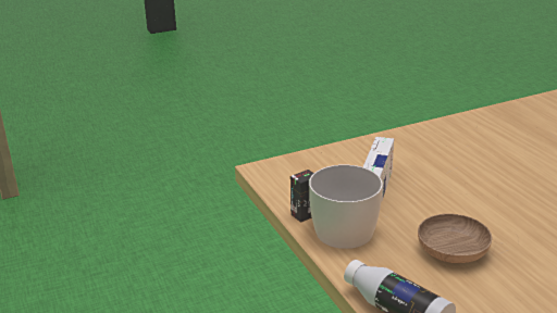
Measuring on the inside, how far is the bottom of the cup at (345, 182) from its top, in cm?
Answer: Around 7.6 cm
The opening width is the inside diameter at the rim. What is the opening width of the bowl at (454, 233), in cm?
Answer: Around 9.2 cm
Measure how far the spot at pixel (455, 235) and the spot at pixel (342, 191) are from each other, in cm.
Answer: Around 16.6 cm
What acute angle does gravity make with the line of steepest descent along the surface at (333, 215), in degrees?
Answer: Around 3 degrees
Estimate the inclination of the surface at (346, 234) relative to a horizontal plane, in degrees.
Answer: Around 81 degrees
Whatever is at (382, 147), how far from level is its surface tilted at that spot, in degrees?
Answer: Around 0 degrees
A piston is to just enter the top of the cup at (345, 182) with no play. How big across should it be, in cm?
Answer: Around 9.4 cm
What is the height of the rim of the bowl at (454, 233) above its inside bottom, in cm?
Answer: Around 2.0 cm
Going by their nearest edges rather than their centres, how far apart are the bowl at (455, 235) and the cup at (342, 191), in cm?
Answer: Around 5.5 cm
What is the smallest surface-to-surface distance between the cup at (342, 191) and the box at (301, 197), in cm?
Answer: Around 0.5 cm
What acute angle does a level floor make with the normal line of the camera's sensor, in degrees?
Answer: Around 29 degrees
